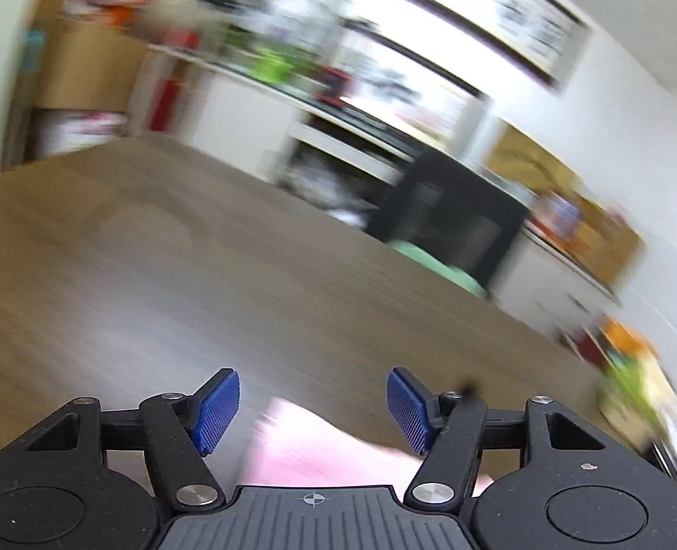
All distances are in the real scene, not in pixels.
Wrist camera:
Operator: How far apart, point to point, are the spot at pixel x=435, y=404 and the spot at pixel x=115, y=120?
Robot: 1618 mm
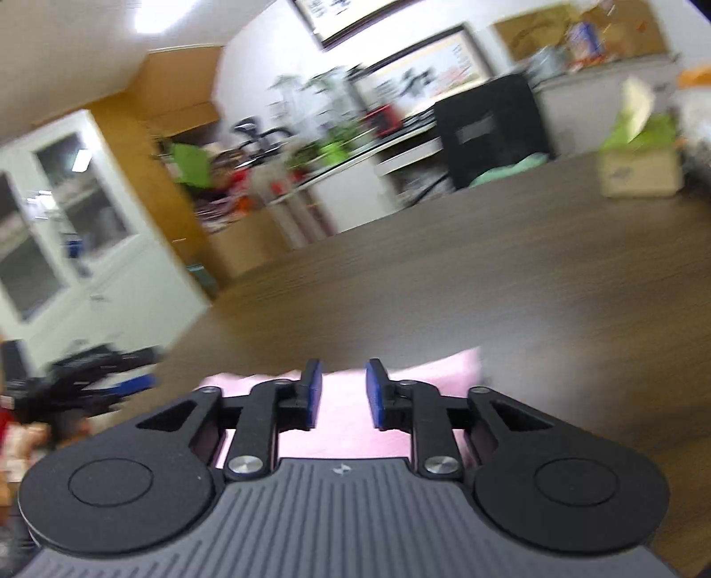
Operator: How far apart, point to point, are the spot at pixel x=220, y=527 and the spot at pixel x=195, y=202?
Robot: 2394 mm
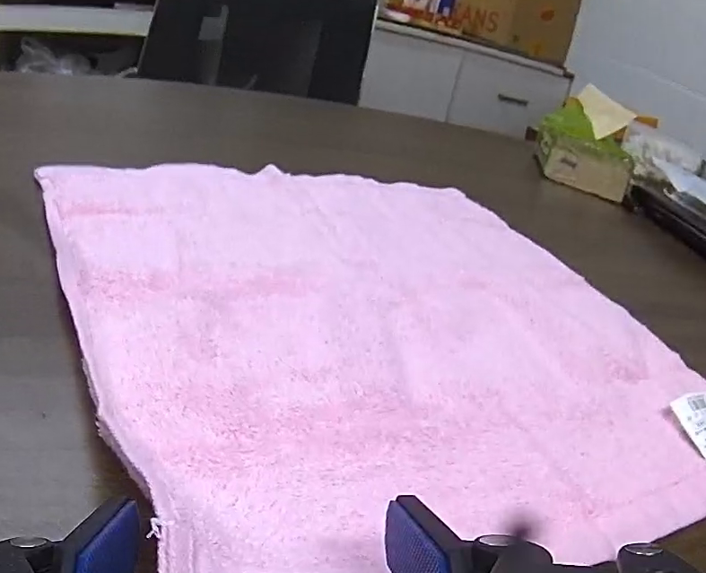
Operator: How far apart, point to point, are the spot at pixel x=61, y=312 and the spot at pixel x=414, y=80?
Robot: 1623 mm
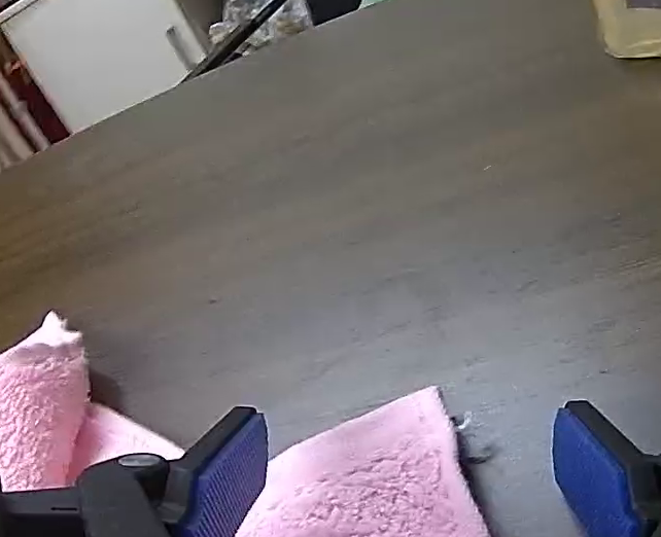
Operator: How far apart, point to point, are the spot at pixel x=93, y=218 and the spot at pixel x=328, y=491?
Robot: 256 mm
